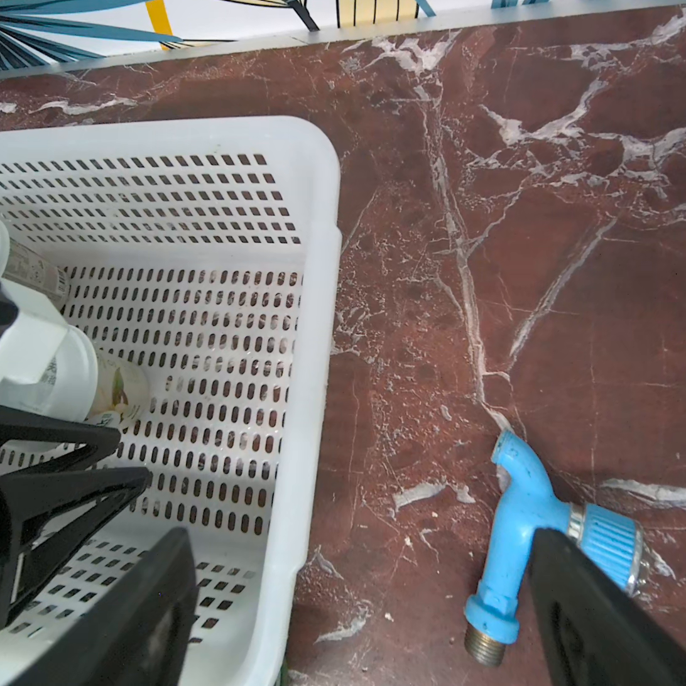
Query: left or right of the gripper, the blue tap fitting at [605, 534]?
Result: Right, no doubt.
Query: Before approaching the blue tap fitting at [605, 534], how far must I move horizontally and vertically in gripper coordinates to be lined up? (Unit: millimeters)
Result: Move 121mm to the right and 99mm down.
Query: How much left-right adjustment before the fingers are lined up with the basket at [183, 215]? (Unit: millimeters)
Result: Close to 128mm to the left.
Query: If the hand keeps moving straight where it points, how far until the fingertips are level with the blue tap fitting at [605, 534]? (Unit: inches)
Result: 3.1in from the fingertips.
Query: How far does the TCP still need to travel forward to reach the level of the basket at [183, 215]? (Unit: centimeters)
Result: The basket at [183, 215]: 23.4cm.
